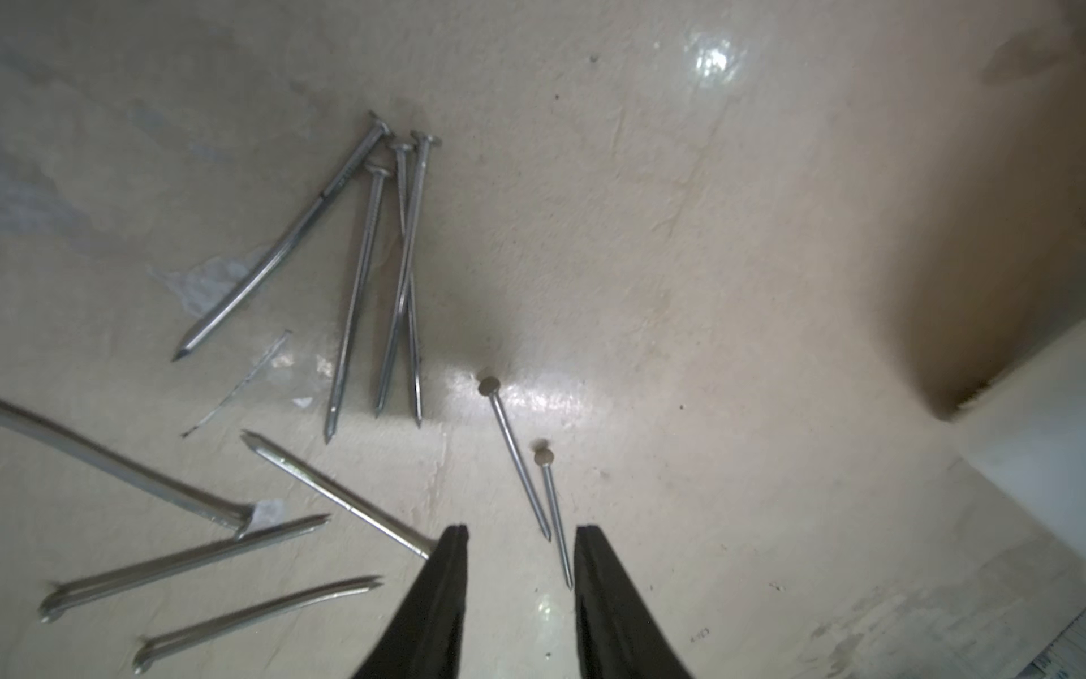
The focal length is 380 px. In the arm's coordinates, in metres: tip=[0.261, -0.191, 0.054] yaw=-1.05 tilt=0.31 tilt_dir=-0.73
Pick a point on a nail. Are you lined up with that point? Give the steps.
Nail: at (379, 173)
Where the gripper would land: (498, 449)
Error right in the image ≈ -0.027 m
Error up in the image ≈ 0.082 m
Image right, in the arm's axes = (cos(yaw), sin(yaw)) = (cos(-1.05), sin(-1.05)) = (0.498, -0.867)
Image up, in the arm's axes = (-sin(yaw), cos(yaw)) = (0.867, 0.498)
Move = error right × image right + error up × image up = -0.027 × (0.498, -0.867) + 0.082 × (0.867, 0.498) = (0.058, 0.064) m
Goal = tip + move = (0.261, -0.191) + (0.058, 0.064) = (0.319, -0.127) m
Distance to move = √(0.058² + 0.064²) = 0.086 m
Lined up (within 0.02 m)? 0.086 ≥ 0.02, so no
